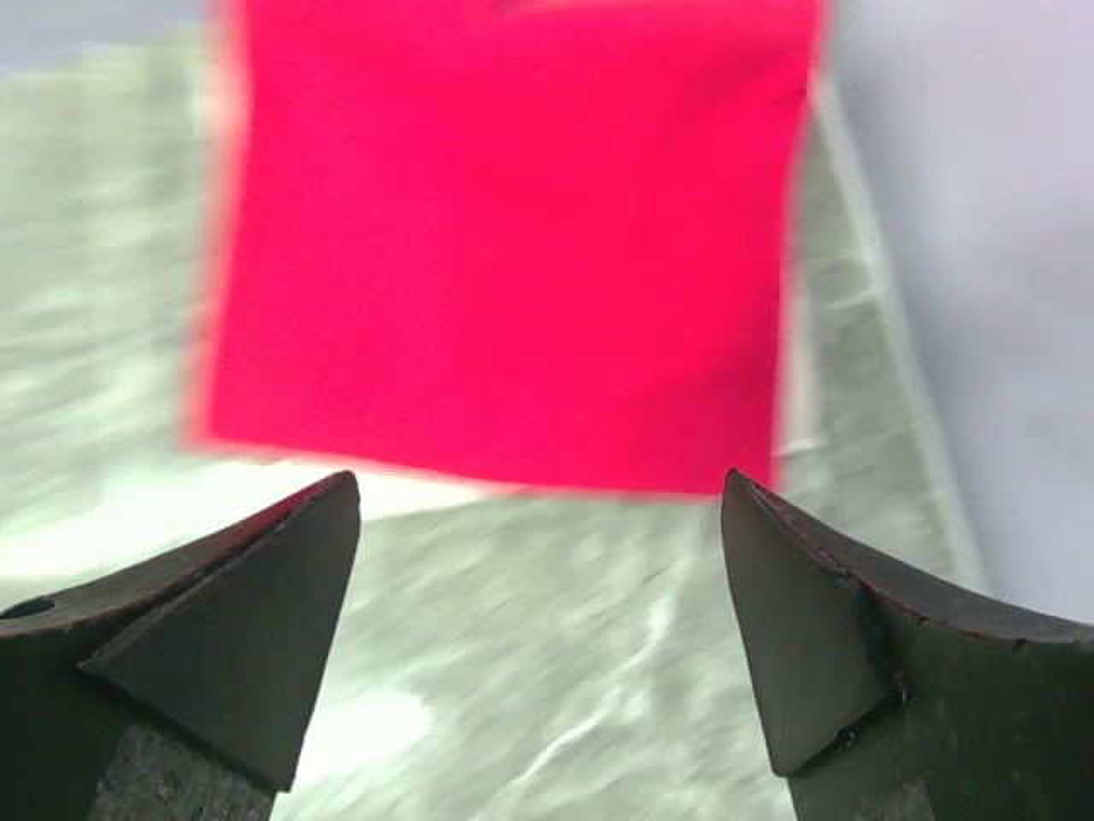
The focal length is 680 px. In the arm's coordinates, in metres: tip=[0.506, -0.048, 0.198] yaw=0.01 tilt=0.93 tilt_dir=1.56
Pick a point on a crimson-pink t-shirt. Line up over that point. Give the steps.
Crimson-pink t-shirt: at (511, 224)
Where the gripper would land: (542, 468)
Gap right in the image ~ -0.013 m
Gap up in the image ~ 0.105 m
Image right, in the arm's axes = (cos(yaw), sin(yaw)) = (cos(0.01), sin(0.01)) = (1.000, 0.010)
Image up, in the arm's axes = (-sin(yaw), cos(yaw)) = (-0.010, 1.000)
Move = gap right * image right + gap up * image up = -0.013 * (1.000, 0.010) + 0.105 * (-0.010, 1.000) = (-0.014, 0.105) m
Goal = tip + move = (0.506, -0.048) + (-0.014, 0.105) = (0.492, 0.057) m
Length of the move = sqrt((-0.014)**2 + 0.105**2) = 0.106 m
Lined up before the move (within 0.02 m)? 0.106 >= 0.02, so no
